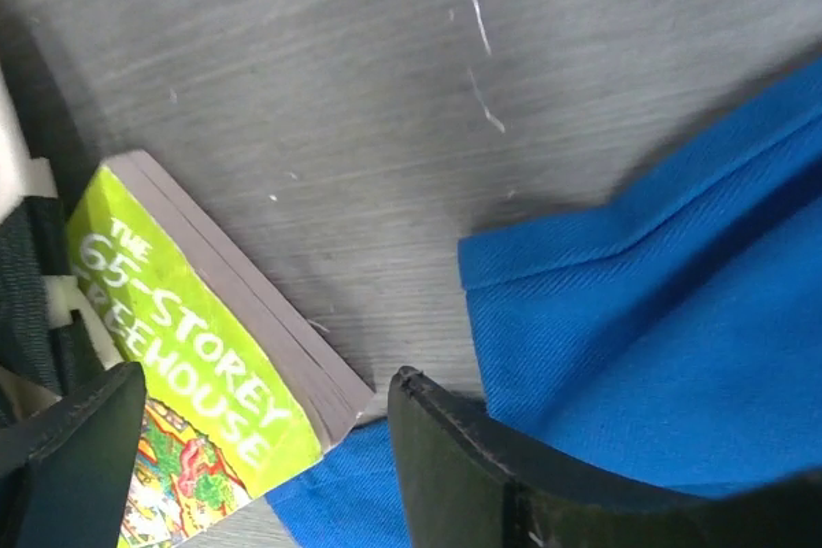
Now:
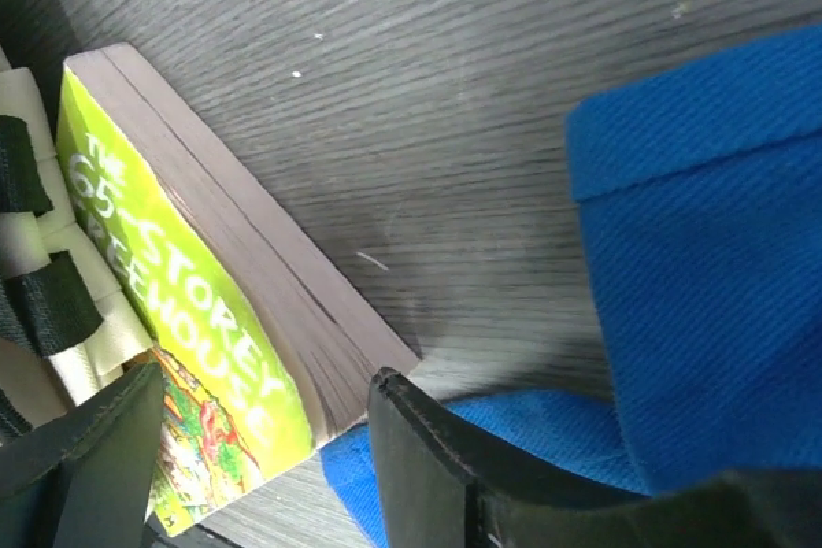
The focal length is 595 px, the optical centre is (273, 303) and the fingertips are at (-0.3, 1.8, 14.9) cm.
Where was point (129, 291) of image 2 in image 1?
[124, 348]
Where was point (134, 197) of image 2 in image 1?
[154, 271]
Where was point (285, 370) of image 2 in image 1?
[294, 400]
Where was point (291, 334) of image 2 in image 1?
[294, 374]
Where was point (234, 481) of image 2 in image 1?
[214, 507]
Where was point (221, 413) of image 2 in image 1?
[208, 447]
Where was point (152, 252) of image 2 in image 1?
[163, 315]
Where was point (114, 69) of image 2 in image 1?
[140, 171]
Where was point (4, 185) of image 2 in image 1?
[53, 254]
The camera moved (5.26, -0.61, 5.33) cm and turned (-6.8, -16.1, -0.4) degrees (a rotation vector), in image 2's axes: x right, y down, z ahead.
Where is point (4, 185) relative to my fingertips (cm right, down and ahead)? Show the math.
Same point in image 1: (53, 254)
Lens distortion: small
Corrected for the turn = (53, 254) rotated by (6.8, 16.1, 0.4) degrees = (228, 186)
Parallax in x = 228 - 4 = 224 px
Pixels from centre = 228 - 273 = -45 px
Depth = (focal length · move right - pixels from centre · move ahead) / parallax = (595 · 5.26 - (-45) · 5.33) / 224 = (3129.7 - (-239.85)) / 224 = 3369.55 / 224 = 15.0 cm
Right of the camera = (x - centre x) · depth / focal length = (4 - 273) · 15.0 / 595 = -6.8 cm
Down from the camera = (y - centre y) · depth / focal length = (185 - 303) · 15.0 / 595 = -3.0 cm
Offset = (right, down, depth) - fingertips = (-6.8, -3.0, 15.0) - (-0.3, 1.8, 14.9) = (-6.5, -4.8, 0.1) cm
Would closing now pinch that exact spot? no
